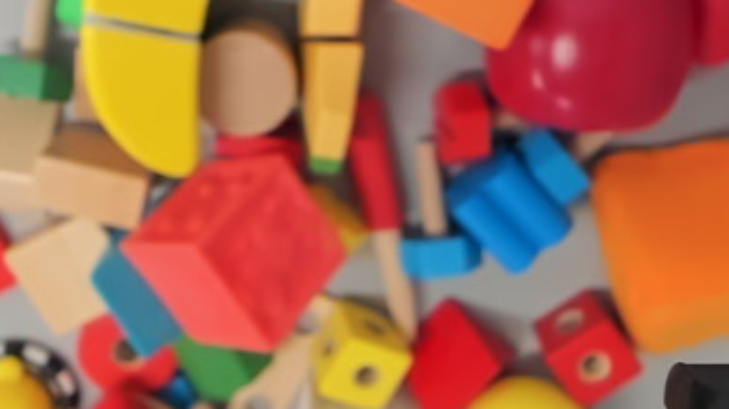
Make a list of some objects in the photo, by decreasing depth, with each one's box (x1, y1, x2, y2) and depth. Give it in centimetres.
1. red textured cube: [77, 316, 179, 392], 43.1 cm
2. red textured cube: [535, 291, 641, 407], 41.4 cm
3. red textured cube: [348, 92, 404, 232], 40.1 cm
4. red textured cube: [434, 80, 493, 164], 38.3 cm
5. red textured cube: [122, 155, 346, 351], 35.1 cm

